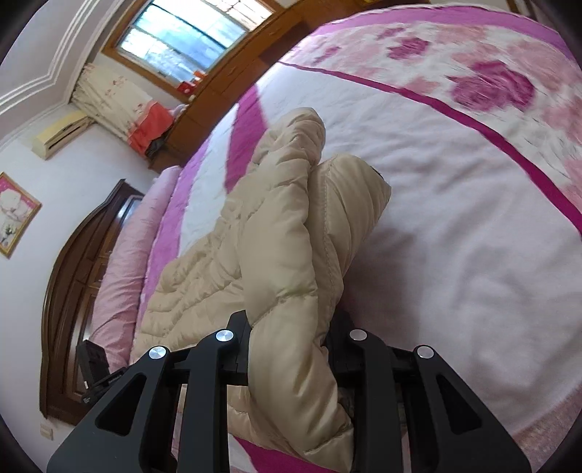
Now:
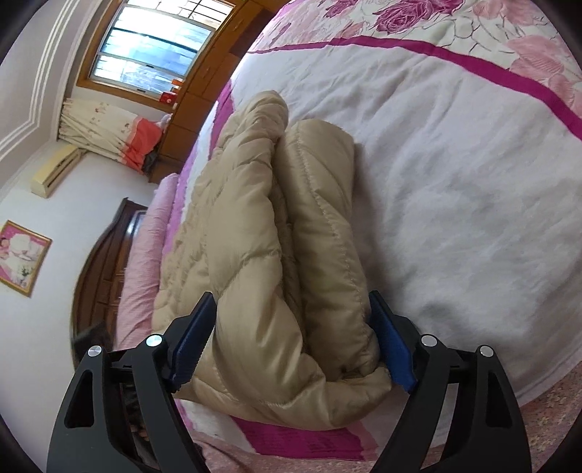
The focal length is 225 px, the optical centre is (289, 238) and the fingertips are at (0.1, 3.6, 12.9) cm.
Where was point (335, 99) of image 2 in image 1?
[405, 159]
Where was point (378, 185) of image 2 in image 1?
[444, 262]
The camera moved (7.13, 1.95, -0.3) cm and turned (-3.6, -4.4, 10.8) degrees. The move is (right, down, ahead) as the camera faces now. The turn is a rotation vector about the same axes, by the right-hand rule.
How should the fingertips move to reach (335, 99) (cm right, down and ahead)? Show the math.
Match in image 1: (405, 159)
Lens distortion: too large to triangulate
Estimated depth ≈ 18.6 cm
Right of the camera ≈ 4.5 cm
Down from the camera ≈ -13.5 cm
From the fingertips = (right, down, depth) − fingertips = (4.5, -13.5, 18.6) − (0.1, 3.6, 12.9) = (4.4, -17.1, 5.7) cm
Is that point where the fingertips would close? no
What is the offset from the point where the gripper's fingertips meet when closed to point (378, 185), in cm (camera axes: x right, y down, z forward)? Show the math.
Match in image 1: (444, 262)
Lens distortion: too large to triangulate
Estimated depth ≈ 12.6 cm
Right of the camera ≈ 5.4 cm
Down from the camera ≈ -3.2 cm
From the fingertips = (right, down, depth) − fingertips = (5.4, -3.2, 12.6) − (0.1, 3.6, 12.9) = (5.3, -6.8, -0.3) cm
Is that point where the fingertips would close? no
